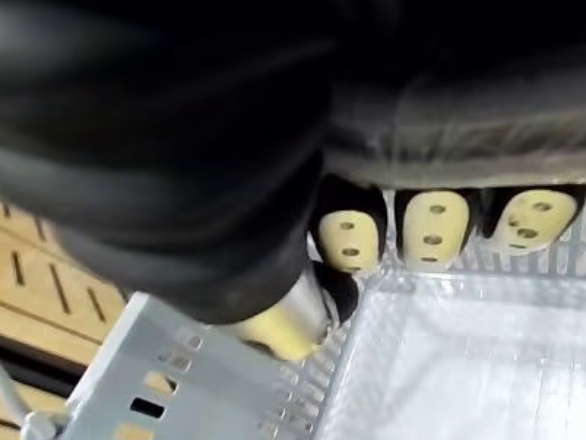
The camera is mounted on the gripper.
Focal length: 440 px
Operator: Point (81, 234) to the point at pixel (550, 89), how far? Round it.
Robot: About 7 centimeters.
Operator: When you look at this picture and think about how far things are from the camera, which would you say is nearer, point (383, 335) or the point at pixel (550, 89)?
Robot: The point at pixel (550, 89).
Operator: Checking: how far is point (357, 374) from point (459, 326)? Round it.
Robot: About 10 centimeters.
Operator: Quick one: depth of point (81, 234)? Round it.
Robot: About 7 centimeters.
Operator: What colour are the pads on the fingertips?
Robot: Pale yellow
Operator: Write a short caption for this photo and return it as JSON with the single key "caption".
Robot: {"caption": "Robot fingers with pale yellow pads reaching down to a clear plastic container"}
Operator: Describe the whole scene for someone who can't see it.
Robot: A dark robotic hand fills the top of the view, with its padded fingertips pointing down at the edge of a clear plastic container. The container sits by a light grey panel with cut-out holes and a perforated surface. On the left, there is a tan surface with dark slots.
